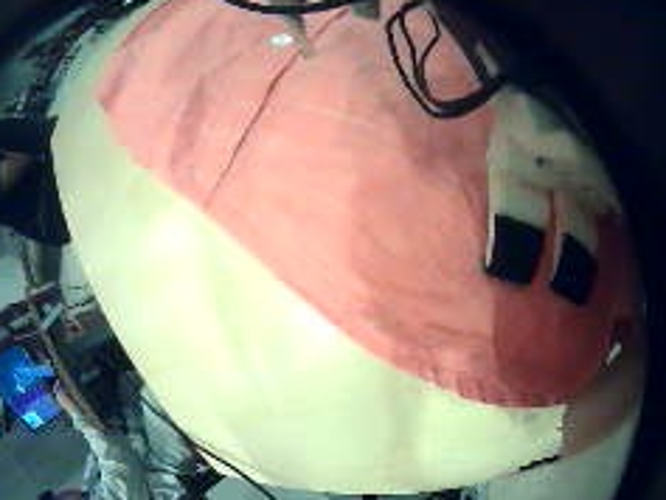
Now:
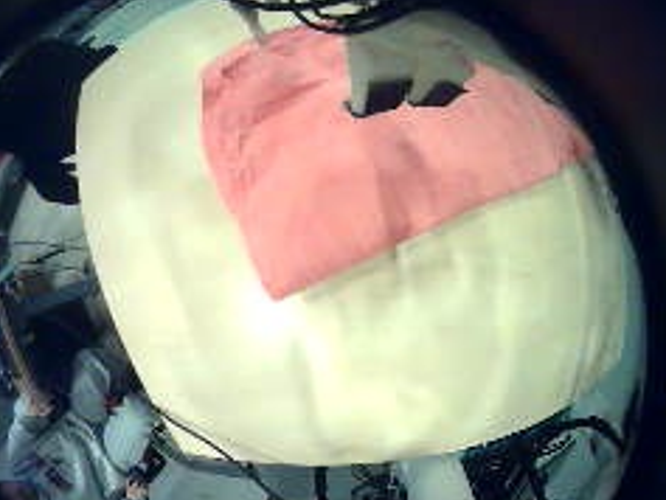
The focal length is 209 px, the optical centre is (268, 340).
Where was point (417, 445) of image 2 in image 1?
[493, 465]
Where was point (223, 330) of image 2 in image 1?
[204, 341]
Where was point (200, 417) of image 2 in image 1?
[220, 439]
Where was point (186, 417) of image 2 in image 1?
[208, 439]
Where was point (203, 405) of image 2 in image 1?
[218, 428]
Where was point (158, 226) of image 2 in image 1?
[124, 244]
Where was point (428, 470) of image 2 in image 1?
[506, 494]
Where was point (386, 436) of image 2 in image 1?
[449, 460]
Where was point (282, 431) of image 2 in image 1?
[306, 457]
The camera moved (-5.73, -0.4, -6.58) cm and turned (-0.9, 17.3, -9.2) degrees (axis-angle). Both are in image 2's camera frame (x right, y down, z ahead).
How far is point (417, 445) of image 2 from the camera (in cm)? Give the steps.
In image 1: (493, 465)
Lens distortion: too large to triangulate
Depth by eye ≈ 21.7 cm
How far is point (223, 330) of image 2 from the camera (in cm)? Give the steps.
In image 1: (204, 341)
Lens distortion: small
With the camera's turn undone = (204, 341) rotated by (0.9, -17.3, 9.2) degrees = (127, 320)
Parallax in x = 127 - 223 = -96 px
Pixels from centre = 127 - 268 = -141 px
Depth = (focal length × move right - pixels from centre × move ahead) / parallax = (209 × (-5.73) - (-141) × (-6.58)) / (-96) = (-1197.57 - 927.78) / (-96) = -2125.35 / (-96) = 22.1 cm
